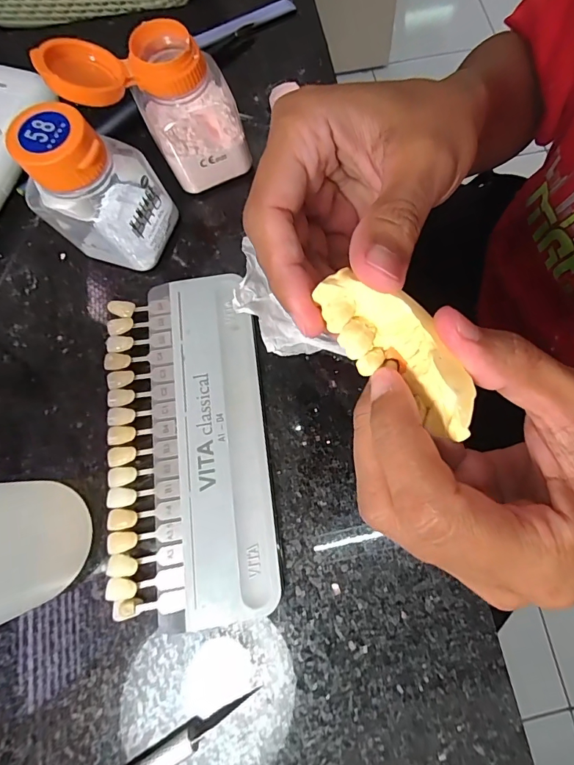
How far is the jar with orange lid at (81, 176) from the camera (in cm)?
18.5
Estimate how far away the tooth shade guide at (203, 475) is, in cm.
18.5
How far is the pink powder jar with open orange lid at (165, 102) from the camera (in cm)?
19.5
